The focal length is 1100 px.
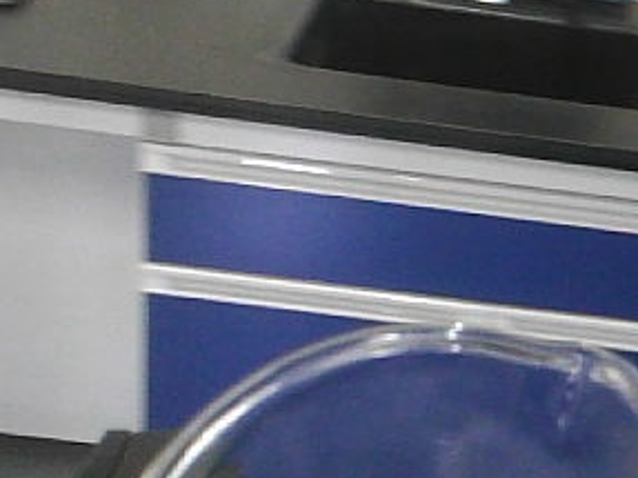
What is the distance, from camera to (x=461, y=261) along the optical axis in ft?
3.885

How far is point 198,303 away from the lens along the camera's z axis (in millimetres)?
1244

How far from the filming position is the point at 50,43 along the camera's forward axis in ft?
4.016

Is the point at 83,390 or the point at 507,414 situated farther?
the point at 83,390

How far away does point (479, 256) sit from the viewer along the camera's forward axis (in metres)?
1.179

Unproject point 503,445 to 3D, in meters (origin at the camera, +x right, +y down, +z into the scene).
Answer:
(0.019, 0.022, 0.113)

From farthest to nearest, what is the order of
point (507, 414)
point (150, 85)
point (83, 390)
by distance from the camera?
1. point (83, 390)
2. point (150, 85)
3. point (507, 414)

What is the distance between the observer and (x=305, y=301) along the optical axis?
122.7 centimetres

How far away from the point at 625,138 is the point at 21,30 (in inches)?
26.50

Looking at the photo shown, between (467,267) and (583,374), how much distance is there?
1085 millimetres

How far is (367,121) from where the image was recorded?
1.117 meters

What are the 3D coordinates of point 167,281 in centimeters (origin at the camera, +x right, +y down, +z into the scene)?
(-16.5, 4.7, 123.6)

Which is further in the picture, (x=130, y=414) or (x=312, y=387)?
(x=130, y=414)

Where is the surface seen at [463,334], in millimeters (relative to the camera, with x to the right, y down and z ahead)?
(16, 10, 117)

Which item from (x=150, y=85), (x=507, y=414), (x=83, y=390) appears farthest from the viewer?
(x=83, y=390)

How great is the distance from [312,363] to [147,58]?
1130 mm

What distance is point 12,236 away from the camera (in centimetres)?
161.8

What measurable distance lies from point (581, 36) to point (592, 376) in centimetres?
152.0

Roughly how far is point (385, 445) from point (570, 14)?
5.136ft

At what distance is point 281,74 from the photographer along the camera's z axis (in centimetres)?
121.0

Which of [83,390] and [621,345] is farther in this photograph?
[83,390]

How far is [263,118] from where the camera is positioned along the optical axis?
112.9 cm

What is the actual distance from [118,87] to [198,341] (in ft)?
1.003
